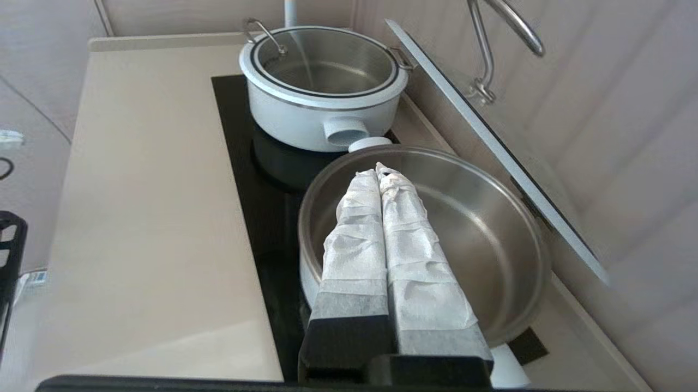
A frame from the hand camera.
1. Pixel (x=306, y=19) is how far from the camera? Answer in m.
About 1.044m from the camera.
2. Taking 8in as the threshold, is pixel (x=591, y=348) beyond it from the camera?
yes
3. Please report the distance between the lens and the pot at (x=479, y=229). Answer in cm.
Roughly 56.5cm from the viewpoint.
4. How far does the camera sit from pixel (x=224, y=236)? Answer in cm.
Maybe 54.6cm.
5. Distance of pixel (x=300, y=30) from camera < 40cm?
no
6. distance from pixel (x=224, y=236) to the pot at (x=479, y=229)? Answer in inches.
Somewhere around 15.9in.
